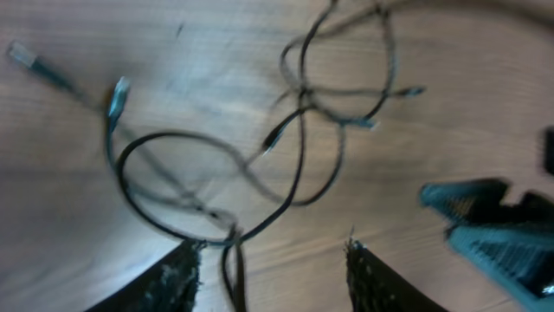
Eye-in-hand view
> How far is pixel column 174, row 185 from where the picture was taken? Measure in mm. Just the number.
284
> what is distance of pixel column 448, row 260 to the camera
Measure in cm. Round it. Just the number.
52
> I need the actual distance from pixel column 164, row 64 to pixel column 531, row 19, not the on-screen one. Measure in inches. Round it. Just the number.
24
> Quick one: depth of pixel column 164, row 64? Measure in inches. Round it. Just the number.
10
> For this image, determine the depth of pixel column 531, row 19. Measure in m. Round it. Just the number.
0.48
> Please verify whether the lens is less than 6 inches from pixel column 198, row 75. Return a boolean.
False
